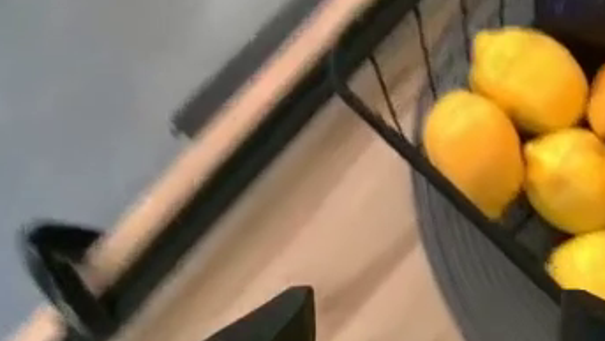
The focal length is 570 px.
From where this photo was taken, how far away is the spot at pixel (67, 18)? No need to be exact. 140 centimetres.
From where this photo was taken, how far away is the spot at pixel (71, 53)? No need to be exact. 138 centimetres.
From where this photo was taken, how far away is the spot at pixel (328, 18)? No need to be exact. 35 centimetres.
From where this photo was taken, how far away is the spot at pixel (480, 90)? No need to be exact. 31 centimetres.
